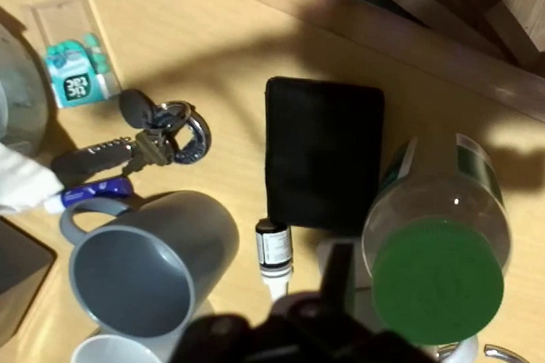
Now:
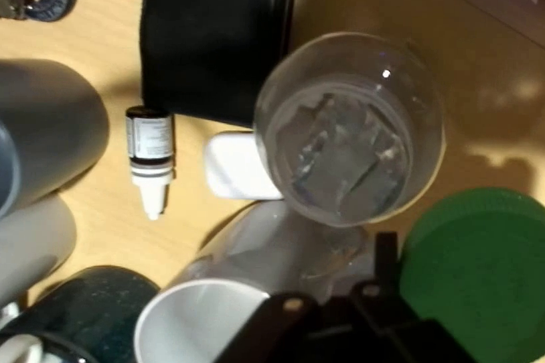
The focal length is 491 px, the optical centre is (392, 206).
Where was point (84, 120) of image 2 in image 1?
[225, 239]
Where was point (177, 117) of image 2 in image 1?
[293, 227]
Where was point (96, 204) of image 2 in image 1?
[230, 297]
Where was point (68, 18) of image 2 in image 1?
[204, 158]
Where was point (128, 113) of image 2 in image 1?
[258, 229]
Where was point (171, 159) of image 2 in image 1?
[291, 259]
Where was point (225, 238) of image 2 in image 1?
hidden
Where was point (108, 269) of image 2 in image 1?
hidden
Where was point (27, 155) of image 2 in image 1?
[197, 282]
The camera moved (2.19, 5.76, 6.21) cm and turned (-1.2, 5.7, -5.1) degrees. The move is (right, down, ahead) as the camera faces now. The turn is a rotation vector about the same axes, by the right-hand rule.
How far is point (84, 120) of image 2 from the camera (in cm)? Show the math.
Match in image 1: (225, 239)
Lens distortion: small
With the camera's turn undone = (225, 239) rotated by (1.2, -5.7, 5.1) degrees = (167, 212)
Shift in y = 212 − 120 = 92 px
Pixels from centre = 212 − 206 = 6 px
Depth = (focal length × move down − pixels from centre × move ahead) ÷ shift = (491 × 5.76 − 6 × 6.21) ÷ 92 = (2828.16 − 37.26) ÷ 92 = 2790.9 ÷ 92 = 30.3 cm
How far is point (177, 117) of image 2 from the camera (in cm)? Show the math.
Match in image 1: (293, 227)
Lens distortion: small
With the camera's turn undone = (293, 227) rotated by (1.2, -5.7, 5.1) degrees = (240, 206)
Shift in y = 206 − 117 = 89 px
Pixels from centre = 206 − 206 = 0 px
Depth = (focal length × move down − pixels from centre × move ahead) ÷ shift = (491 × 5.76 − 0 × 6.21) ÷ 89 = (2828.16 − 0) ÷ 89 = 2828.16 ÷ 89 = 31.8 cm
